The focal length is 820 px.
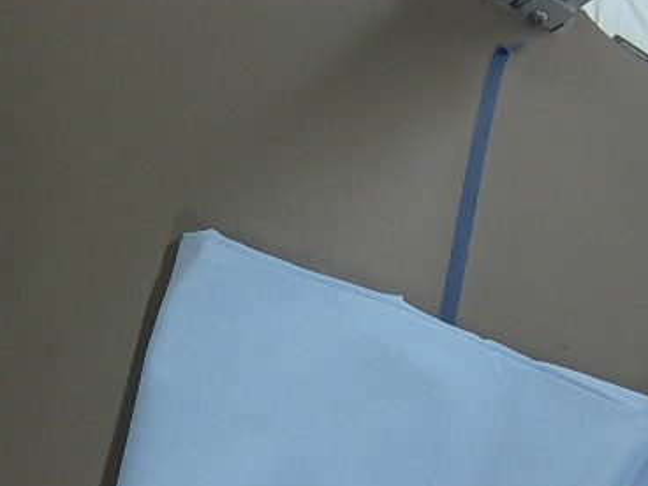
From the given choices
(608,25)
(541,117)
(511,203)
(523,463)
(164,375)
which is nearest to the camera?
(164,375)

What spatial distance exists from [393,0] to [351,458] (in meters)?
0.245

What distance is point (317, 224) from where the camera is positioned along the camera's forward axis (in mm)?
387

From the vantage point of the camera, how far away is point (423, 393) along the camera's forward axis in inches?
15.27

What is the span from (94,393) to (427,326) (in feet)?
0.541

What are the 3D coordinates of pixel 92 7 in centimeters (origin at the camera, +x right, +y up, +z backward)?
(-10.3, 10.5, -36.1)

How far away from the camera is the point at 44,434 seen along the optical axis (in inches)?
11.84

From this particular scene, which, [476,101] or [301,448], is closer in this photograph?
[301,448]

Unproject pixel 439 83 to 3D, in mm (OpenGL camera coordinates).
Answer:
(62, 86, -450)

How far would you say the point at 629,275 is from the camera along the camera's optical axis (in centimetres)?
47.9

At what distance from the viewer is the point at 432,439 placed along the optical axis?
0.384m

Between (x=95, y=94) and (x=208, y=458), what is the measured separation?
16.2 cm

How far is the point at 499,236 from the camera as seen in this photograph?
17.33 inches

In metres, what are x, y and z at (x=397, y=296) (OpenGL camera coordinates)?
(0.035, -0.026, -0.396)

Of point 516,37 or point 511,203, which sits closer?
point 511,203

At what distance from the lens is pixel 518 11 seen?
19.34 inches

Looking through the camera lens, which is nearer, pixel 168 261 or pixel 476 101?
pixel 168 261

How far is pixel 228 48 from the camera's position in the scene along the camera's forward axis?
390 mm

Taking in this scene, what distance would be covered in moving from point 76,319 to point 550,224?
266 mm

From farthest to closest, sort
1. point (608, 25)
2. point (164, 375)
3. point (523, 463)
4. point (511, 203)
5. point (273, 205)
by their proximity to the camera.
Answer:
1. point (608, 25)
2. point (511, 203)
3. point (523, 463)
4. point (273, 205)
5. point (164, 375)

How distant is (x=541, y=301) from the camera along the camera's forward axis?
442 mm

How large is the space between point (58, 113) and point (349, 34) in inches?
6.42

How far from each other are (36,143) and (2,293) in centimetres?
6.5
